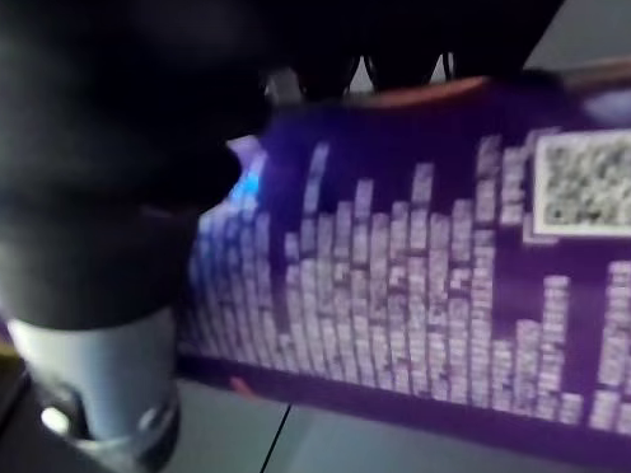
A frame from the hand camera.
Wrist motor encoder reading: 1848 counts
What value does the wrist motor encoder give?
1848 counts
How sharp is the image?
It is blurry, so the small printed text can't be read.
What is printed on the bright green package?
The package is purple, not green, and it has pale text and a square code printed on it.
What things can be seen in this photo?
A purple package with pale printed text and a square code, a black and silver cylindrical part, other dark parts, and a grey surface.
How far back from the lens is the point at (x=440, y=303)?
~0.058 meters.
